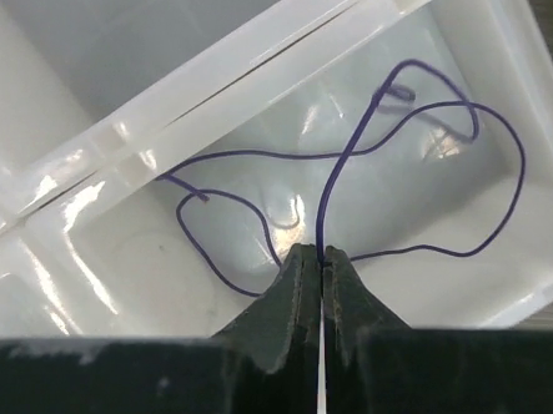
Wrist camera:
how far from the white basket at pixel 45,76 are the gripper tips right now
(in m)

0.129 m

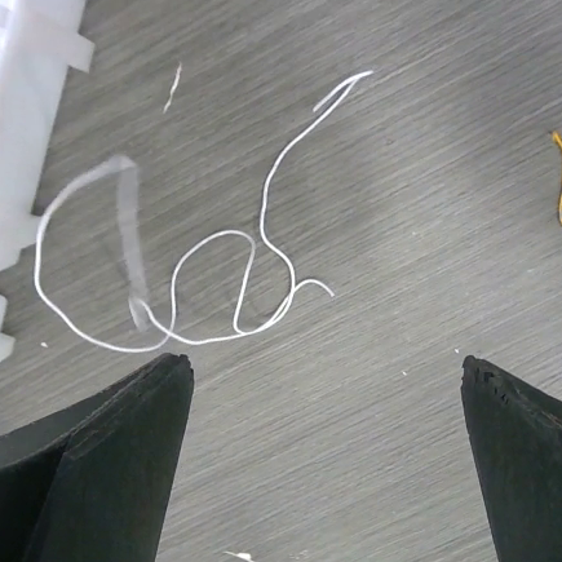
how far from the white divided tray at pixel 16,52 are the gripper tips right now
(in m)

0.160 m

